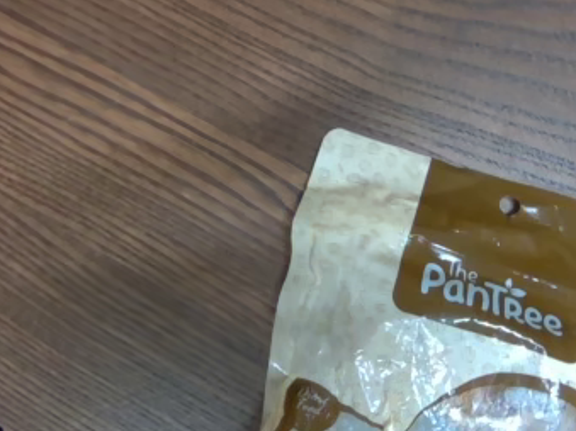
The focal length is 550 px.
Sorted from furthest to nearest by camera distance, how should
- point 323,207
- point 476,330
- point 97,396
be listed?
point 97,396 → point 323,207 → point 476,330

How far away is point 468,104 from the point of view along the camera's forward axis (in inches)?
8.77

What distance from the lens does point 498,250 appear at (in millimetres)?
207

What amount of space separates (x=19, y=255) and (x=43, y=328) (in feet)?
0.110

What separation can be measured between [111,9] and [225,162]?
3.23 inches

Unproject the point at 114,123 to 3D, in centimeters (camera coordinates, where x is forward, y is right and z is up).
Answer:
(23.6, -7.4, 3.9)

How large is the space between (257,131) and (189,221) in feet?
0.154

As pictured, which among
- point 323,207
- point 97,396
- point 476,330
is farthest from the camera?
point 97,396

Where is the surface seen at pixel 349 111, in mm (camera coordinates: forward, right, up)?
(227, 25, 42)

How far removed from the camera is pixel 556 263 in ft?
0.678

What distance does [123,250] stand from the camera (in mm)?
235

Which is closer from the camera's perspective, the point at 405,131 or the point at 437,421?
the point at 437,421

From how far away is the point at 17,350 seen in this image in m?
0.239

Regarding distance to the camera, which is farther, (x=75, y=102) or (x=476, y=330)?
(x=75, y=102)

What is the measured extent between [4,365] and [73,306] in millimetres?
43

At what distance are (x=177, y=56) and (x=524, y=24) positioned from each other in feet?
0.461

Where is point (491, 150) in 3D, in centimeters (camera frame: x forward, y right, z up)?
(22.1, 8.1, 2.6)

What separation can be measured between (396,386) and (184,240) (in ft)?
0.341

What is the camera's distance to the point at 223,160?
23.1cm

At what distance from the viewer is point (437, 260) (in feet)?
0.665

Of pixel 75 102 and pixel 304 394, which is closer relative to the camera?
pixel 304 394

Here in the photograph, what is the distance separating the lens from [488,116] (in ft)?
0.728

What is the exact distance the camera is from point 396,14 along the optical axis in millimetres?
227
